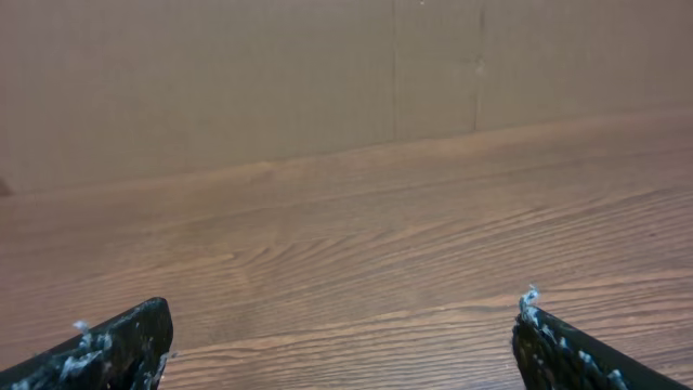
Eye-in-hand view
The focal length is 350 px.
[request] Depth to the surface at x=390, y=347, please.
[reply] 27.4 centimeters
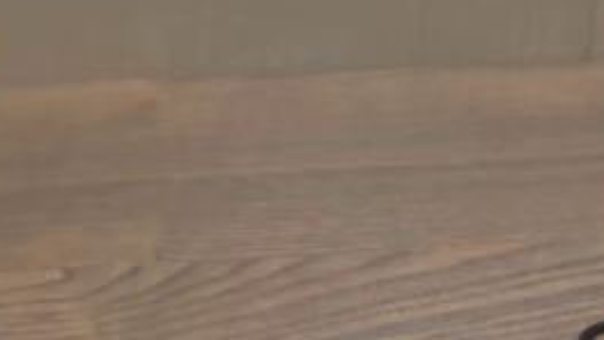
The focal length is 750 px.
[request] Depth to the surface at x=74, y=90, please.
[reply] 59.1 centimeters
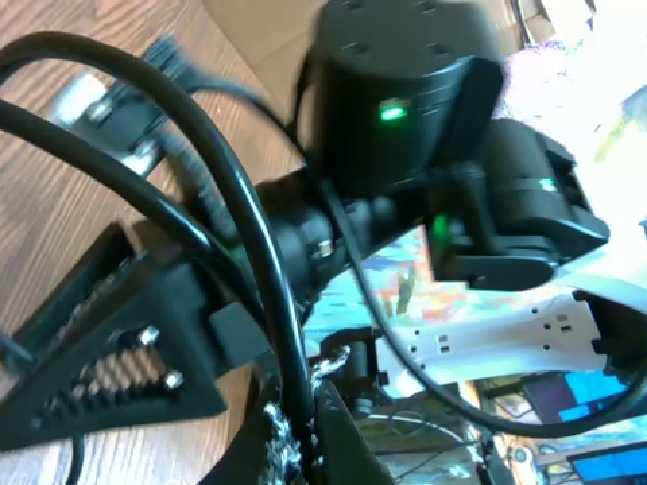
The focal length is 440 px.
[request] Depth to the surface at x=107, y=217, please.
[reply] 41.1 centimeters
